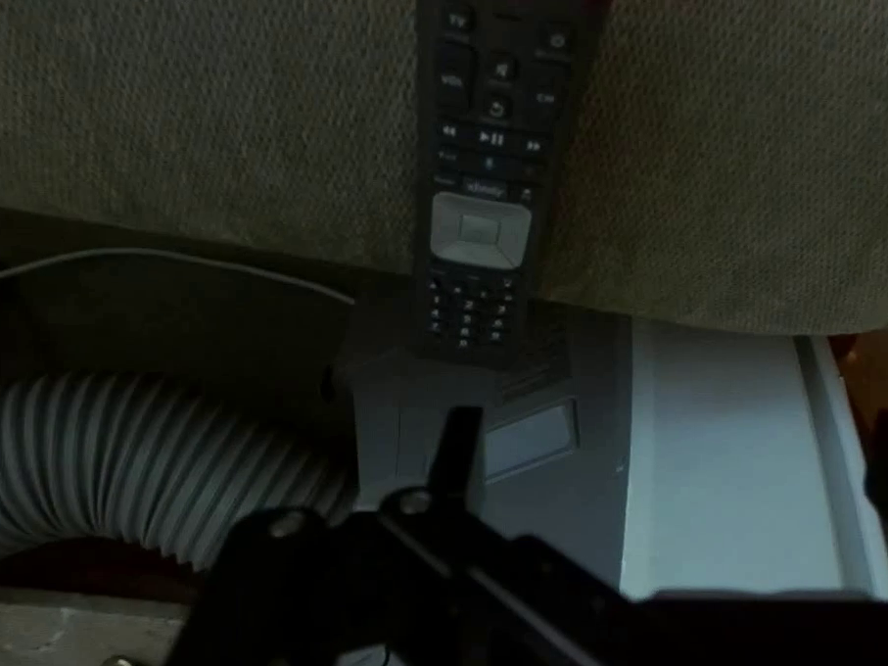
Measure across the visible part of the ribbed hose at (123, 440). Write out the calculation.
Real size ≈ 12.1 cm
Opposite edges: (119, 376), (131, 542)
Size in pixels = √((131 − 119)² + (542 − 376)²) = 166 px
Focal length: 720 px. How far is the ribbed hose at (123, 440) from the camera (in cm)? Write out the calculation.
Distance from the camera = focal length × real size / size in pixels = 720 × 12.1 / 166 = 52.5 cm
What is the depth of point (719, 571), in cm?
31.1
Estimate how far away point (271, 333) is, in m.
1.029
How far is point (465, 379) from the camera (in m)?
0.518
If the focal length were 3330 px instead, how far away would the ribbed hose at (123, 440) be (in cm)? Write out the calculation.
Distance from the camera = focal length × real size / size in pixels = 3330 × 12.1 / 166 = 242.7 cm
